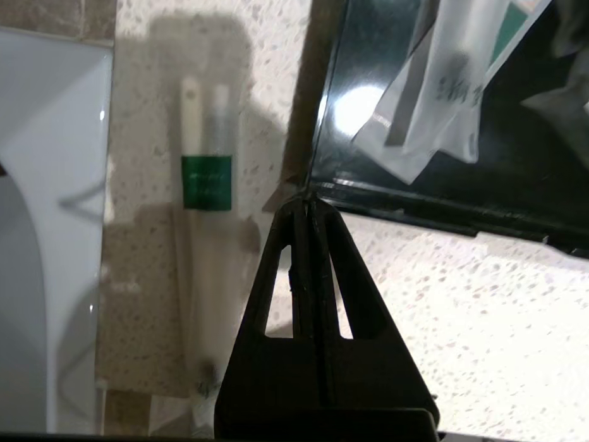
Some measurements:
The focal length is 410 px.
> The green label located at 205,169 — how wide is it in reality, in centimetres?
around 2.6 cm
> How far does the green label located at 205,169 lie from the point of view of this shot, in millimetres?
around 212 mm
